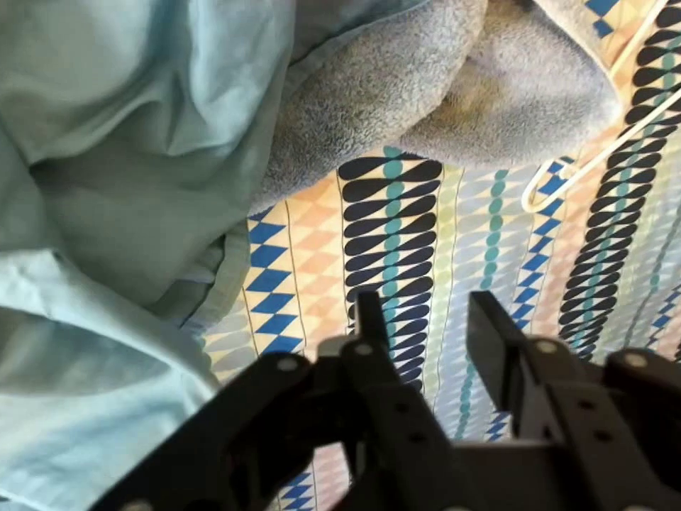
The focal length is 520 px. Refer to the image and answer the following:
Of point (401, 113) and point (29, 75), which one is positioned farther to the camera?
point (401, 113)

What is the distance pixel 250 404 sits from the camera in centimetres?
10.4

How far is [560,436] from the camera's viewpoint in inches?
3.61

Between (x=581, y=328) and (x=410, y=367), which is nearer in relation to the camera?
(x=410, y=367)

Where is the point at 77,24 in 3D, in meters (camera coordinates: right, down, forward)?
(-0.112, -0.098, 0.221)

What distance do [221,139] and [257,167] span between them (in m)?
0.029

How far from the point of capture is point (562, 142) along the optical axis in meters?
0.407

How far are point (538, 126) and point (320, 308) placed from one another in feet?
0.804

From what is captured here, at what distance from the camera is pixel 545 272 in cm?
63.1

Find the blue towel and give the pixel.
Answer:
(111,191)

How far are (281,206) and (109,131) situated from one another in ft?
0.559

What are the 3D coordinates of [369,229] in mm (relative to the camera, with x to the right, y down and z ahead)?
(26, -23, 464)

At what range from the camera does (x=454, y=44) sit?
31.1cm

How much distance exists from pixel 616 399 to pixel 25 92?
0.245m

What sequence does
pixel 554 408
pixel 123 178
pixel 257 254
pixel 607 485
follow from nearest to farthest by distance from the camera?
pixel 607 485 < pixel 554 408 < pixel 123 178 < pixel 257 254

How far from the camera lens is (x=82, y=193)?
0.859 ft

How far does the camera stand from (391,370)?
118mm

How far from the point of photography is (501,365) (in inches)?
5.44
